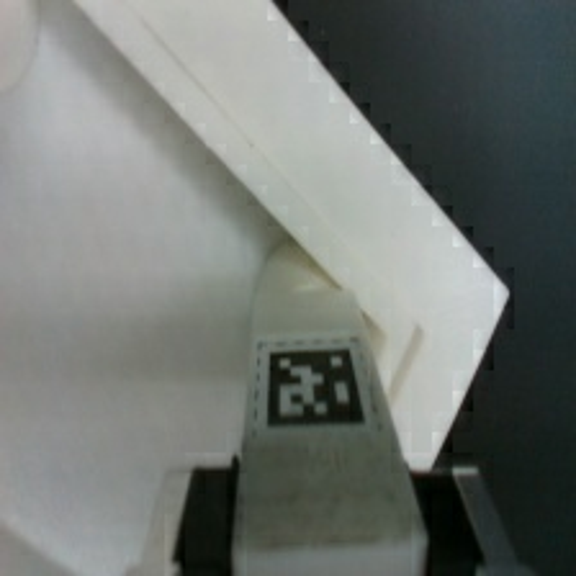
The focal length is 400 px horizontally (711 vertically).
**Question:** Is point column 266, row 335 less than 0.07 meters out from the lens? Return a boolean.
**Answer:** false

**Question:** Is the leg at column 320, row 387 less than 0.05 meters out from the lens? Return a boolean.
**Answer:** false

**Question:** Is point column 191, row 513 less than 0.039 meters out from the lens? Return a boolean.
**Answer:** false

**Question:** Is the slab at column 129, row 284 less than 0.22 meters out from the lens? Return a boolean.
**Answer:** true

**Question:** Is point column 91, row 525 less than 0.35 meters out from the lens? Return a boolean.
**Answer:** true

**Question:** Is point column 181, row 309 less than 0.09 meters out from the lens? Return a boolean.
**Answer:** false

